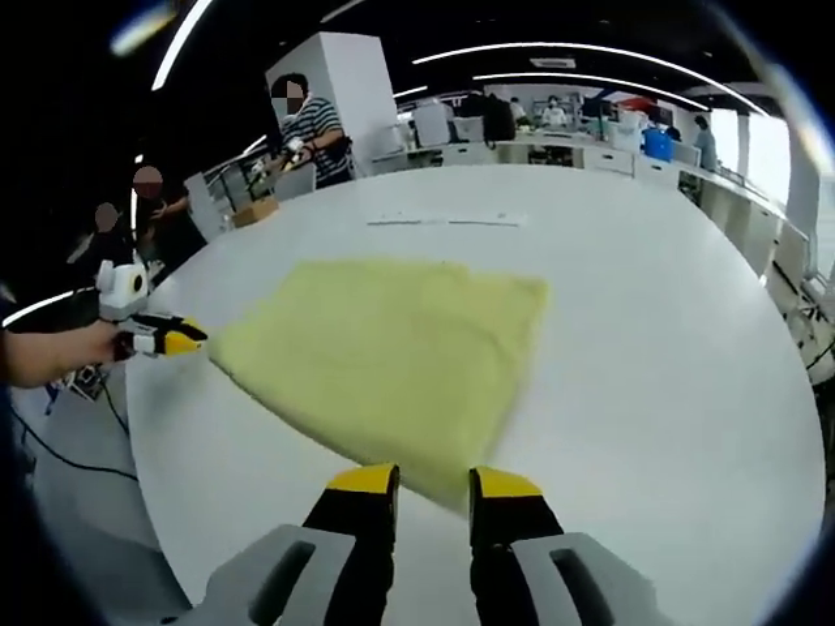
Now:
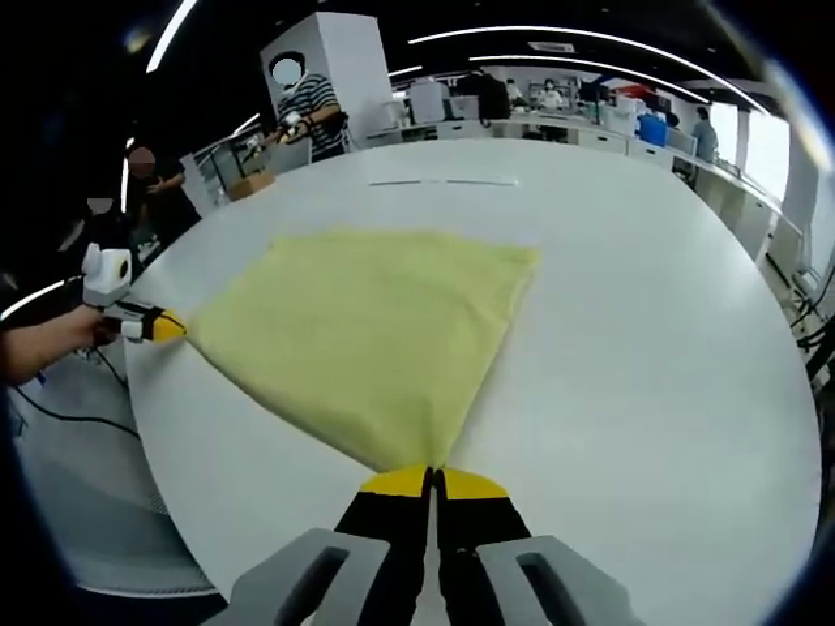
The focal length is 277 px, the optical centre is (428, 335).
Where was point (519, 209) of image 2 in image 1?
[527, 257]
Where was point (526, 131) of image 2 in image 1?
[531, 151]
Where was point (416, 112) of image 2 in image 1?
[421, 135]
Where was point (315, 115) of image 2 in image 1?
[318, 140]
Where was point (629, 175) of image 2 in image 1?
[641, 202]
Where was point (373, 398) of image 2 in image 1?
hidden
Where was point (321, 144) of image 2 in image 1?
[325, 169]
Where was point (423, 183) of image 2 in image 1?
[424, 222]
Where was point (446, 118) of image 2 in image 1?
[451, 140]
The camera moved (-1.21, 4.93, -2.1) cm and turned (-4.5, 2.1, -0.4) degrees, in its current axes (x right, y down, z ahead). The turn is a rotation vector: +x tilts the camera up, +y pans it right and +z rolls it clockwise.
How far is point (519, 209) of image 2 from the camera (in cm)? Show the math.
Same point in image 1: (527, 257)
Lens distortion: too large to triangulate
Depth by eye ~ 31.2 cm
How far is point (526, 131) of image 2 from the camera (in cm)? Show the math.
Same point in image 1: (531, 151)
Lens distortion: too large to triangulate
Depth by eye ~ 327.2 cm
